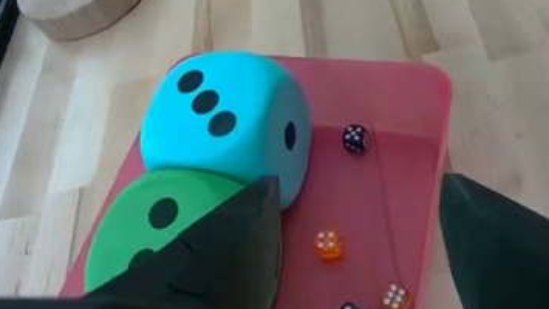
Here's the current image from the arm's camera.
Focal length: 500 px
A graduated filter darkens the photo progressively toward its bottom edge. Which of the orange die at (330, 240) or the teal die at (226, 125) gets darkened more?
The orange die
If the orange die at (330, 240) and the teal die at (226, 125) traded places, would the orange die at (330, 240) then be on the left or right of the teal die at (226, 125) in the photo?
Left
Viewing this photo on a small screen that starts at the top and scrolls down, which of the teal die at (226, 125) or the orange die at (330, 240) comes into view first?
The teal die
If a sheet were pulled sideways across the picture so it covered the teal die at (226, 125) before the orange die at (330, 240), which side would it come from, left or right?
Left
